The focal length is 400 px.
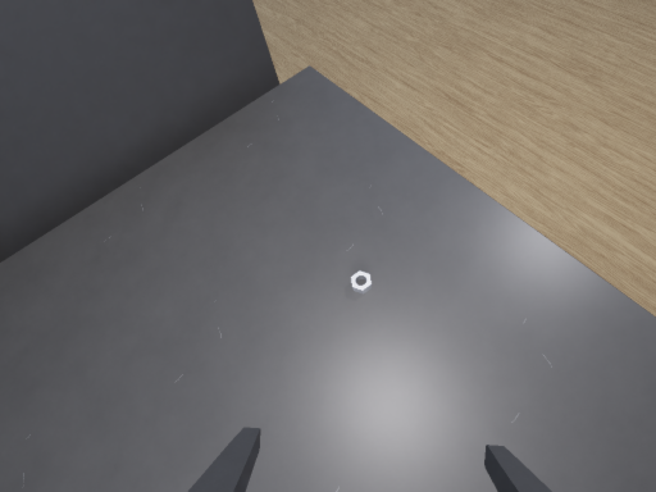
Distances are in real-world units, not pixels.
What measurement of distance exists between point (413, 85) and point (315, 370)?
1783mm

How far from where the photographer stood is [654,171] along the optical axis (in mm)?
1440

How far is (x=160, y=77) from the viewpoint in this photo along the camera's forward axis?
2.176 ft

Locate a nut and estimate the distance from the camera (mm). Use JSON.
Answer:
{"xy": [359, 277], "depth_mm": 418}

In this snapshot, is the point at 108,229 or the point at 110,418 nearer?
the point at 110,418

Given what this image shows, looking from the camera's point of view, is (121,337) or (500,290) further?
(121,337)

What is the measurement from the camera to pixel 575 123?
5.266 ft

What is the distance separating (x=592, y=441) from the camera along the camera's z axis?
1.042 feet

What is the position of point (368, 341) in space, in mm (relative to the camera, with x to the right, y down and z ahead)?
(39, 93, 389)

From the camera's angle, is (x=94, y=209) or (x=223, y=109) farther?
(x=223, y=109)

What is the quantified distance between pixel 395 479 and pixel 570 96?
1853 millimetres

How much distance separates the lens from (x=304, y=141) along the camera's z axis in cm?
53.9

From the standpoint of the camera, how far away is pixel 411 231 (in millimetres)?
441

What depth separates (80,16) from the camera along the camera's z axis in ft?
1.789

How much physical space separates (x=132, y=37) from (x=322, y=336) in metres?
0.535

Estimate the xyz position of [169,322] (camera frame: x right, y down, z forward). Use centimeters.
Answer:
(-17.3, 8.3, 43.7)

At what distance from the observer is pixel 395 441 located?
342 millimetres

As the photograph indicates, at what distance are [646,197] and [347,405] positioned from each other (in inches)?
60.42
